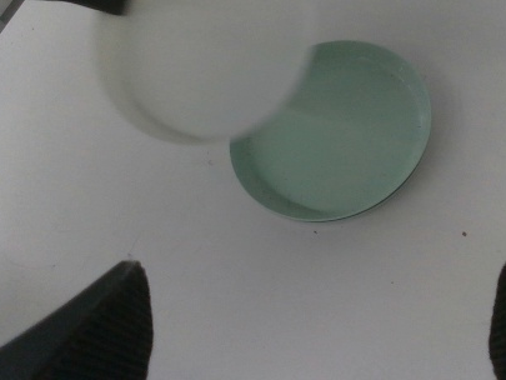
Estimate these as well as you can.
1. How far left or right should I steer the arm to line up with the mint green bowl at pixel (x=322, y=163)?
2.0 centimeters right
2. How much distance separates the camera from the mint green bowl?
51.1 centimeters
